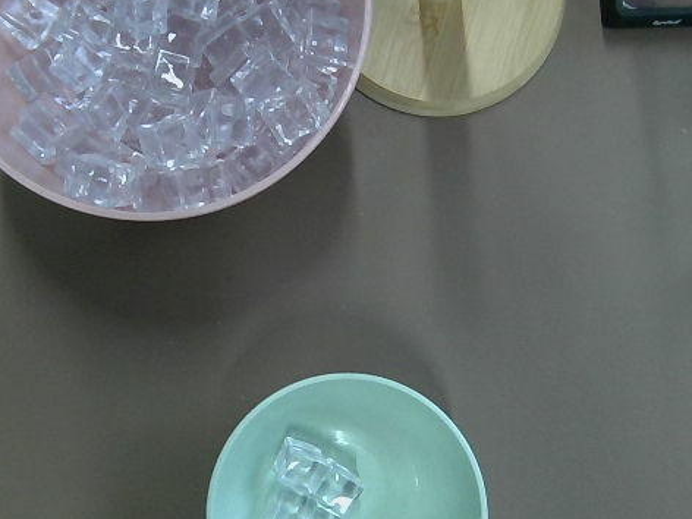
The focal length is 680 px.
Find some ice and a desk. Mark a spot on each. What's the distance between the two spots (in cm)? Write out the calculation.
Ice: pixel (313, 497), depth ≈ 37.3 cm
Desk: pixel (44, 377), depth ≈ 38.7 cm
Gap in the image plane ≈ 16.6 cm
Depth gap = 38.7 - 37.3 = 1.4 cm
Total distance = √(gap in the image plane² + depth gap²) = √(16.6² + 1.4²) = 16.7 cm
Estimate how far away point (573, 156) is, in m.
0.401
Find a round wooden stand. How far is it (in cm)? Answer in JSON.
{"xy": [462, 25], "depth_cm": 39.4}
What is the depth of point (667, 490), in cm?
38.6
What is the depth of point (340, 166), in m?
0.399
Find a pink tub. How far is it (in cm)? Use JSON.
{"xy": [147, 71], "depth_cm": 35.3}
